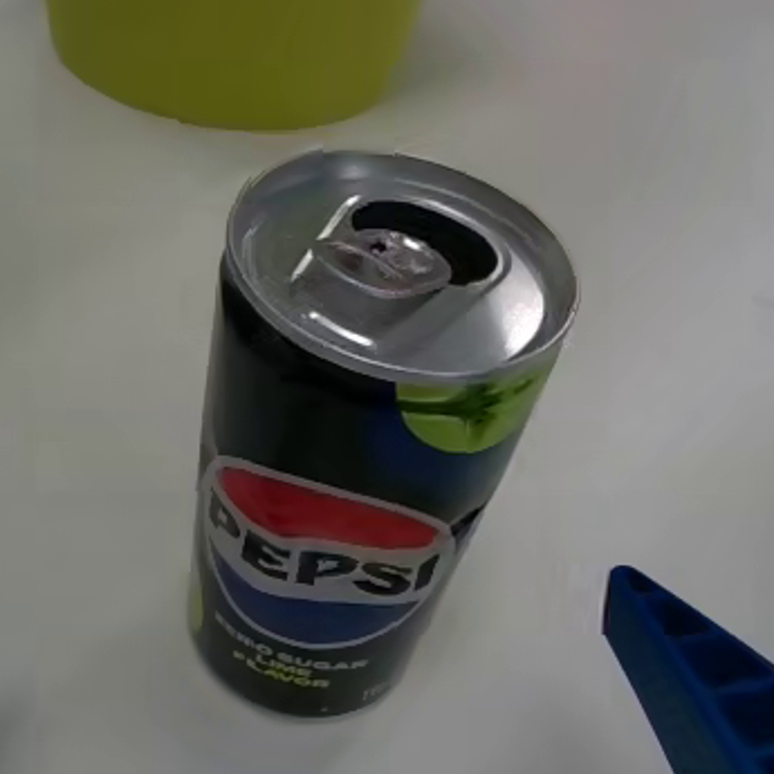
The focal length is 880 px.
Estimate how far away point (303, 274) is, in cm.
12.4
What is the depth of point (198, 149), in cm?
33.4
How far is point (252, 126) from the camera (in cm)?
34.5
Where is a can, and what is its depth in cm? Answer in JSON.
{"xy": [371, 364], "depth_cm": 11.3}
